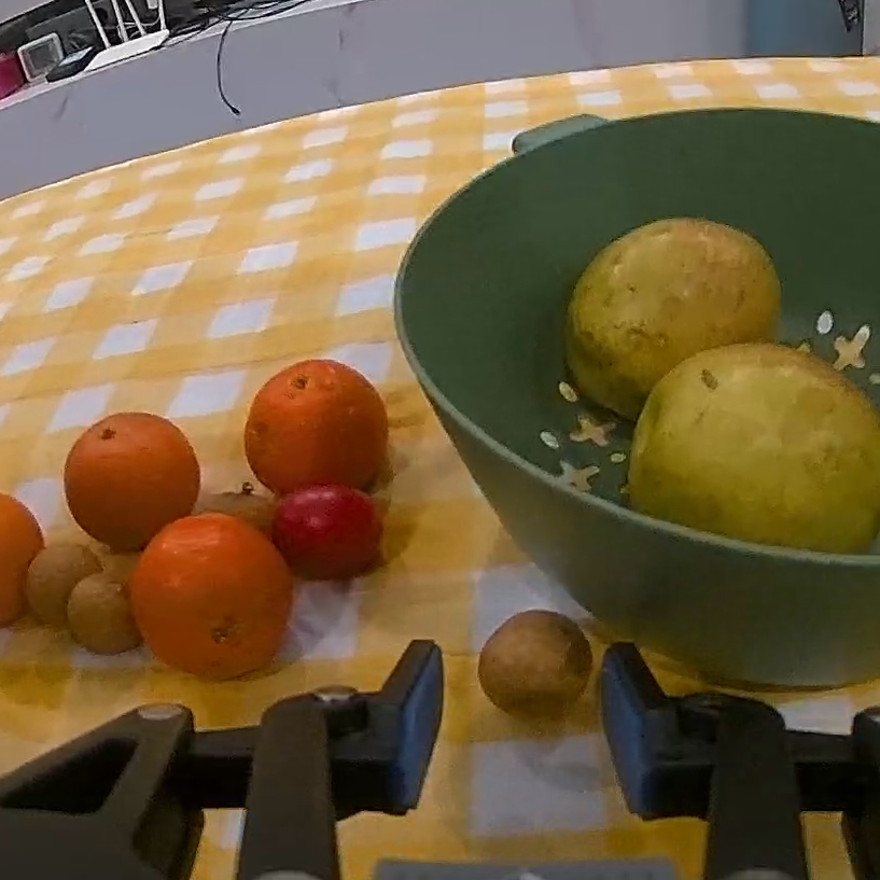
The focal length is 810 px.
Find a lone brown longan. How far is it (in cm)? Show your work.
Pixel: (534, 662)
Endpoints: (497, 706), (577, 625)
Size in pixels = sqrt((577 - 497)^2 + (706 - 625)^2) = 114 px
Physical size ≈ 2.7 cm
Distance = focal length * physical size / size in pixels = 810 * 2.7 / 114 = 19.2 cm
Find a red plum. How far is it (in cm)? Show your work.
Pixel: (327, 531)
Endpoints: (326, 486), (326, 581)
Size in pixels = 581 - 486 = 95 px
Physical size ≈ 2.7 cm
Distance = focal length * physical size / size in pixels = 810 * 2.7 / 95 = 23.0 cm
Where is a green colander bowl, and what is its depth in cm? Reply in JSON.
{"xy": [805, 605], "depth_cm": 13.1}
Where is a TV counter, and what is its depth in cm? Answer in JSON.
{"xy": [322, 24], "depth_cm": 147.8}
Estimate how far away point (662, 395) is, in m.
0.196
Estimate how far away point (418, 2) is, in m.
1.470
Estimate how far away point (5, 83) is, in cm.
159.1
